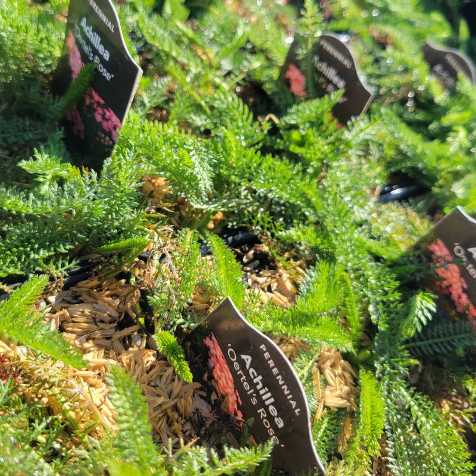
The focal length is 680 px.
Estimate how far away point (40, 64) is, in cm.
29.8
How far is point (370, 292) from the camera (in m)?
0.298
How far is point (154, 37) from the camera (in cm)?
33.6
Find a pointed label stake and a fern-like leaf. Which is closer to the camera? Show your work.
Pointed label stake: pixel (328, 75), depth ≈ 35.8 cm
Fern-like leaf: pixel (131, 423), depth ≈ 20.8 cm
Depths: 20.8 < 35.8
Closer to the camera: fern-like leaf
